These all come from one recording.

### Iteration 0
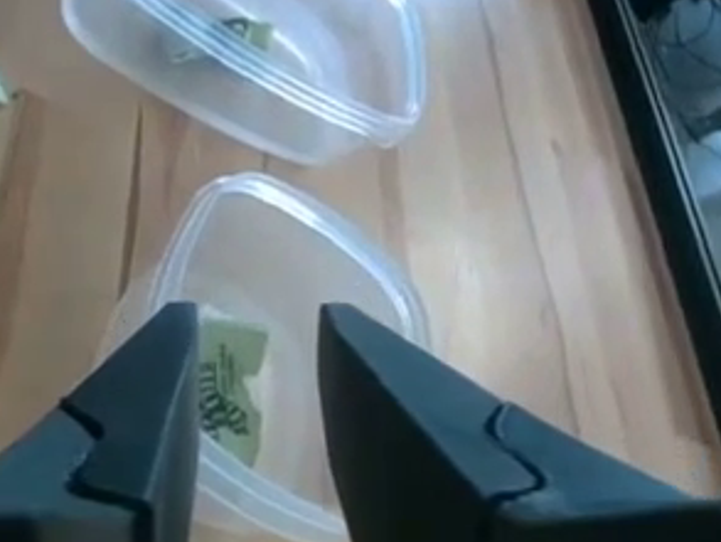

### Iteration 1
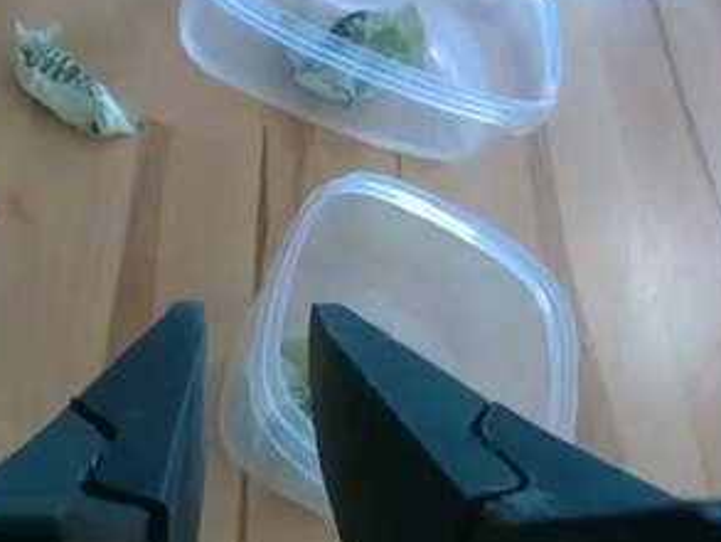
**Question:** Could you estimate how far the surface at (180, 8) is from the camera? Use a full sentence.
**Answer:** The depth at the surface at (180, 8) is 29.0 cm.

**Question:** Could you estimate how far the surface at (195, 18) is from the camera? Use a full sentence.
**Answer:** In camera coordinates, the surface at (195, 18) has a depth of 28.4 cm.

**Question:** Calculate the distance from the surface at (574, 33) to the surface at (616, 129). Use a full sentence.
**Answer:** Measured in 3D, the distance from the surface at (574, 33) to the surface at (616, 129) is 5.7 cm.

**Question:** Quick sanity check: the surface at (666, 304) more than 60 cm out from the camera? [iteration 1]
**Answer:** no

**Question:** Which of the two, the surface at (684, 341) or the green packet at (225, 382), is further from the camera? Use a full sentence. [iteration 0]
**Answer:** Of the surface at (684, 341) and the green packet at (225, 382), the more distant from the viewpoint is the surface at (684, 341).

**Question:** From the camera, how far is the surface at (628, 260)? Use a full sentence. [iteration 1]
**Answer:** The distance from the camera to the surface at (628, 260) is 35.2 cm.

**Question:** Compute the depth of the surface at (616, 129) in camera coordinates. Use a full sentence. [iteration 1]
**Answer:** The surface at (616, 129) lies at roughly 39.2 cm from the camera.

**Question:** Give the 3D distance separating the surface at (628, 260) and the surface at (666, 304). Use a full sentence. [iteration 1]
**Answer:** The distance from the surface at (628, 260) to the surface at (666, 304) is 2.2 cm.

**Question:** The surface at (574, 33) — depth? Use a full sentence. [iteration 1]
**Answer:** The depth at the surface at (574, 33) is 41.3 cm.

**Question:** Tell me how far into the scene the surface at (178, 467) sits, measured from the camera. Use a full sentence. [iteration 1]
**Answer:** The depth at the surface at (178, 467) is 6.6 cm.

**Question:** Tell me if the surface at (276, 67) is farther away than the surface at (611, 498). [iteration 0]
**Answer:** yes

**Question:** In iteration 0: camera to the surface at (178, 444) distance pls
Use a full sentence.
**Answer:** The distance between the lens and the surface at (178, 444) is 7.4 cm.

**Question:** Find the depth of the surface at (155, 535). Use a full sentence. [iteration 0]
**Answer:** The camera is separated from the surface at (155, 535) by 6.2 cm.

